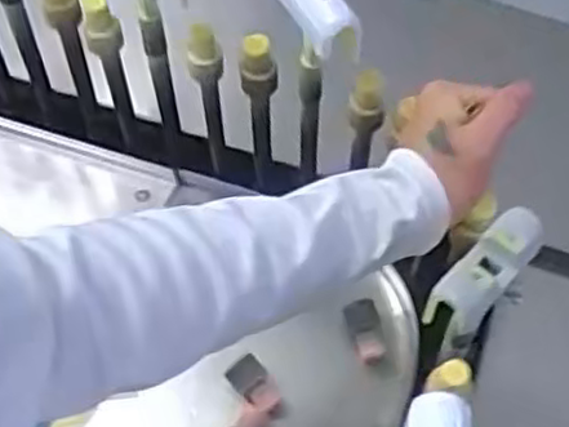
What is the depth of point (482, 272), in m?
0.466
